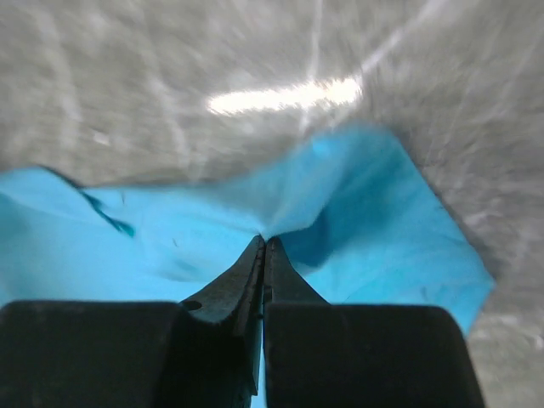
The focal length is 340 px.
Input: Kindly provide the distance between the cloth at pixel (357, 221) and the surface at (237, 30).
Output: 149 mm
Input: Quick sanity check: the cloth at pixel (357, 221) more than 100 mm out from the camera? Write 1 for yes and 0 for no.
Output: 1
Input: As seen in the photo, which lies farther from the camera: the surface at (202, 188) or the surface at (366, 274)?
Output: the surface at (202, 188)
